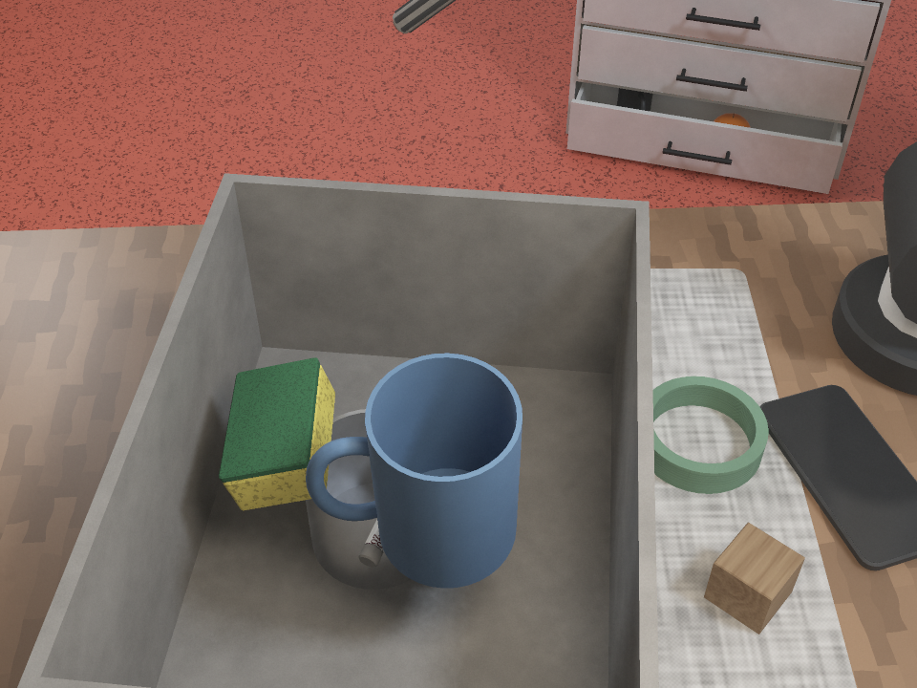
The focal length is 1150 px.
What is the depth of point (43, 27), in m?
2.691
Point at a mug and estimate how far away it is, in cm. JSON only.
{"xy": [437, 439], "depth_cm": 68.7}
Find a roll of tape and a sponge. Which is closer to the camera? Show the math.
Roll of tape: at (721, 402), depth ≈ 87.7 cm
Sponge: at (276, 432), depth ≈ 71.2 cm
Compare the depths: 71.2 < 87.7
Closer: sponge
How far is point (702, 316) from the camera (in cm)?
95.7
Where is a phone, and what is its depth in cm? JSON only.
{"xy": [848, 473], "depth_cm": 83.2}
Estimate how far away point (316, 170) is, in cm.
230.8
